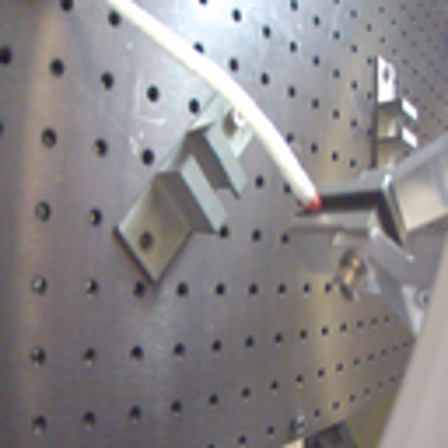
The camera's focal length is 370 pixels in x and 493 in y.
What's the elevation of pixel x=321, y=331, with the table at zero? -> 0.0 cm
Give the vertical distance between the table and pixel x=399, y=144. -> 2.3 cm
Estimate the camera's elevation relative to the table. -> 16.9 cm
